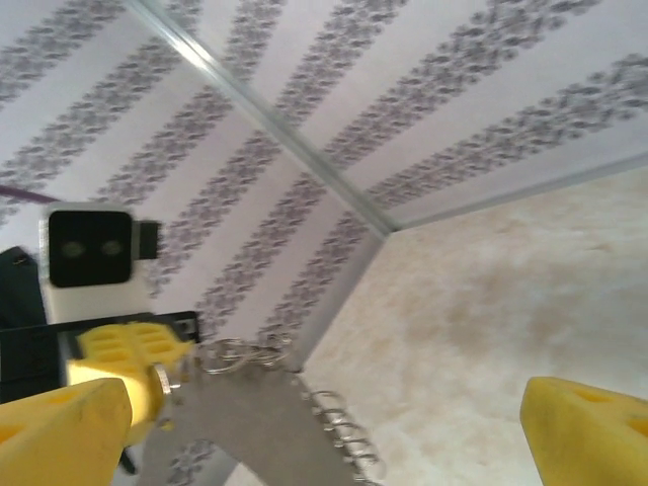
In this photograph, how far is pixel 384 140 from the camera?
72.5cm

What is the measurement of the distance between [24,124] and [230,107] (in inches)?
14.53

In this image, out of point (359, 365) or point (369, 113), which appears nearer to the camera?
point (359, 365)

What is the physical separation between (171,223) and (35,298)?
0.54 m

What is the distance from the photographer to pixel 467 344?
0.46 metres

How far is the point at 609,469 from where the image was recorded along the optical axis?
6.7 cm

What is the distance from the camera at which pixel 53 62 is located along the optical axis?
72.0 centimetres

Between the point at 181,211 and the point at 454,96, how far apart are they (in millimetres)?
535

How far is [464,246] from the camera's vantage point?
615mm

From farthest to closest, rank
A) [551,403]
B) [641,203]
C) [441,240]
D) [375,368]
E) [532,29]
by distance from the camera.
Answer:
[441,240] → [375,368] → [532,29] → [641,203] → [551,403]

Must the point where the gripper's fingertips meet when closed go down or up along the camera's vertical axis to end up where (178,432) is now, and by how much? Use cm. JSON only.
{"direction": "down", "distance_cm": 3.5}

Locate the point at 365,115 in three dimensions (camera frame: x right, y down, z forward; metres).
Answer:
(0.072, -0.232, 0.704)

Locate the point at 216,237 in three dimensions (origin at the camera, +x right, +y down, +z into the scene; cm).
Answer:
(-21.8, -2.0, 80.6)

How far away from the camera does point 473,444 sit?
0.37m

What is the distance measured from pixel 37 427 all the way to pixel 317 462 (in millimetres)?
120

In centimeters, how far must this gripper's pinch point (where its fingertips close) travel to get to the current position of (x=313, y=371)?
67.7

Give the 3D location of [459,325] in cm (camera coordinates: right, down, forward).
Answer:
(16.9, 9.8, 49.7)

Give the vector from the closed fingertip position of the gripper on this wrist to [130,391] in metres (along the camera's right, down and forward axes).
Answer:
(-0.074, 0.019, 0.055)

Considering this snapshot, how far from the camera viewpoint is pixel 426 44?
52.0 centimetres

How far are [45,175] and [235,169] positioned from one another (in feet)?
1.11

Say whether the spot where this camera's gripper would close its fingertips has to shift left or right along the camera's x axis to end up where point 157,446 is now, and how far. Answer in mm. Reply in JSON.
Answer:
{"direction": "left", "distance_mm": 63}

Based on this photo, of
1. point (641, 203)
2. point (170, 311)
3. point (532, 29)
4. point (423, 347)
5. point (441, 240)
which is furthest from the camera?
point (170, 311)

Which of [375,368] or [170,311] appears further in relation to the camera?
[170,311]

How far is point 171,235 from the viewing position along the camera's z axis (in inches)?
30.43

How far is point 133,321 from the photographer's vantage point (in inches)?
8.35

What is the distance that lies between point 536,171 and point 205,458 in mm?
757

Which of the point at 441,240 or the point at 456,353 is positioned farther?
the point at 441,240
